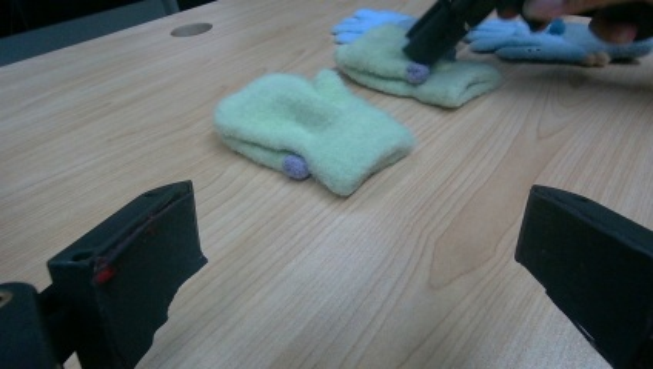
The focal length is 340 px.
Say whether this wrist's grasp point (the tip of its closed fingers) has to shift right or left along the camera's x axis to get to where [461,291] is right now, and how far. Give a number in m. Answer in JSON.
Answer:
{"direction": "right", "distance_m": 0.044}

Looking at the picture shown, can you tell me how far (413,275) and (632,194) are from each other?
12.2cm

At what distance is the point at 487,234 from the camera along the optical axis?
152 mm

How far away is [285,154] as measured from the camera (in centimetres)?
18.9

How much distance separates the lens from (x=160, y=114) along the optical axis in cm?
25.4

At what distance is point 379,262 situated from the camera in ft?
0.475

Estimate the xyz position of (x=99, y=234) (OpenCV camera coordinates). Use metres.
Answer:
(-0.045, 0.010, 0.066)

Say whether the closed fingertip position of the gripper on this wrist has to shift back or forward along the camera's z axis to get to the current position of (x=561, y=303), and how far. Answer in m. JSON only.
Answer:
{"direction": "back", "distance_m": 0.036}

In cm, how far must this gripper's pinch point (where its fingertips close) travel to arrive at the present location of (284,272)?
5.1

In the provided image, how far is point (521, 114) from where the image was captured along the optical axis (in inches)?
8.71

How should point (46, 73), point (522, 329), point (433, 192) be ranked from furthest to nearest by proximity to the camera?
point (46, 73) → point (433, 192) → point (522, 329)

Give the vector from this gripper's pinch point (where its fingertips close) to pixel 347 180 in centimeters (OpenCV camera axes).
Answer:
(0.1, -1.0, 5.4)

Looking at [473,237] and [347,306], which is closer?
[347,306]

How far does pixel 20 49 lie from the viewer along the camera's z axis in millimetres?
1259

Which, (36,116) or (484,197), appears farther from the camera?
(36,116)

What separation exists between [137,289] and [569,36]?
358 mm

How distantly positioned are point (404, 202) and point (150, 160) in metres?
0.158

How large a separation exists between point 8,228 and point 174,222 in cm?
16.2

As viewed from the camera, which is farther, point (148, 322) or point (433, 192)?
point (433, 192)

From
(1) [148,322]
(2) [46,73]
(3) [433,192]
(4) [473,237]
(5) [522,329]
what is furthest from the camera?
(2) [46,73]

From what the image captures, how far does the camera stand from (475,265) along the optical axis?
14.1cm

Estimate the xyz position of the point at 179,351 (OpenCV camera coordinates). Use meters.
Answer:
(-0.054, 0.061, 0.122)

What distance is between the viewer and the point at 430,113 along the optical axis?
22.9 cm

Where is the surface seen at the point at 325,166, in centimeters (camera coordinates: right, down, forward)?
(0.0, -0.9, 17.2)

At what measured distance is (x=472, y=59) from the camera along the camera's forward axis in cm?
28.8

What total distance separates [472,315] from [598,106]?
190mm

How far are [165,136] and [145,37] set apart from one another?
240mm
